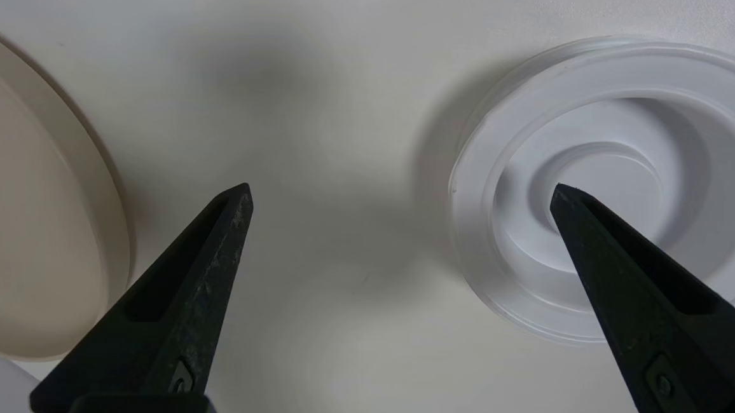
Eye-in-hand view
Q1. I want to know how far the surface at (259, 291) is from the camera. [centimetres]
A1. Approximately 23.5 cm.

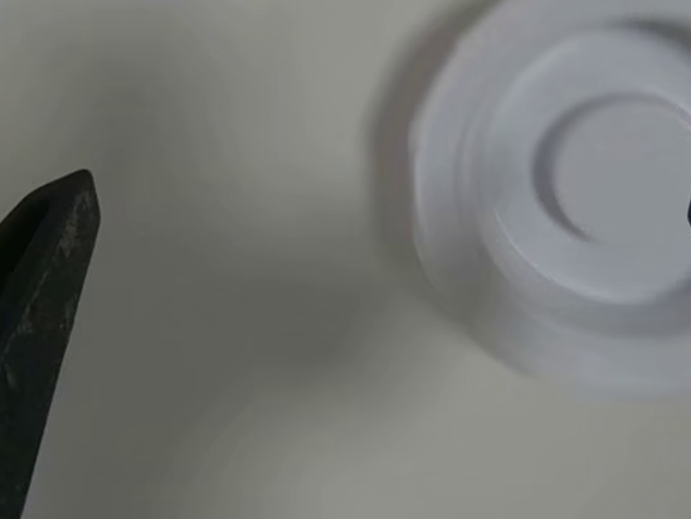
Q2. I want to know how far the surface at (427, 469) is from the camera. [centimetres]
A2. Approximately 26.7 cm.

